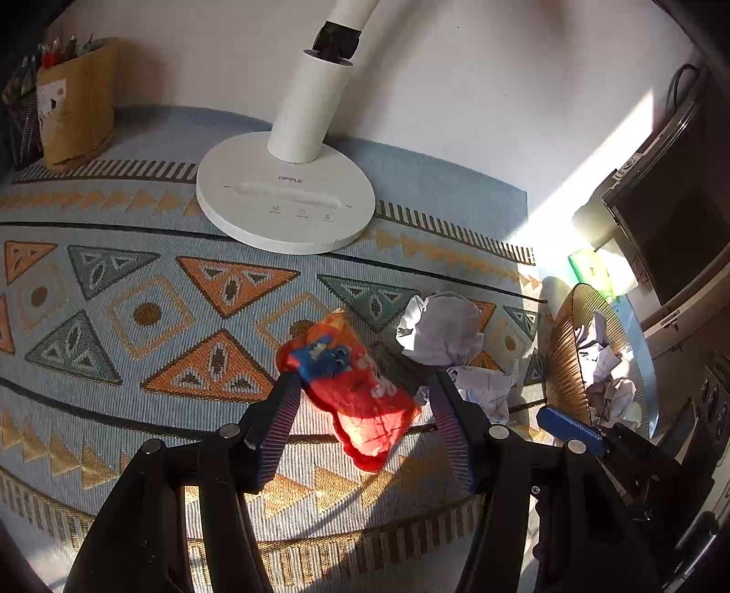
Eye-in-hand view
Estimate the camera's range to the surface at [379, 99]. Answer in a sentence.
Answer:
It's about 24.1 centimetres away.
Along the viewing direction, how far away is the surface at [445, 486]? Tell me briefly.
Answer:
About 15.1 centimetres from the camera.
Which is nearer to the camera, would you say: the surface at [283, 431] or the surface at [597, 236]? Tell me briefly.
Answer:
the surface at [283, 431]
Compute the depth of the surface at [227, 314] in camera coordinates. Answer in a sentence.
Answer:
It's about 15.3 centimetres away.
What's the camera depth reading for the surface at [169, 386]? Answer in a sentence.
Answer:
Its depth is about 11.8 centimetres.
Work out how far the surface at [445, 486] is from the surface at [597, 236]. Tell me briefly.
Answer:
Around 62.2 centimetres, point to point.
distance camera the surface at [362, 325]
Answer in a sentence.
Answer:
The surface at [362, 325] sits about 18.8 centimetres away.
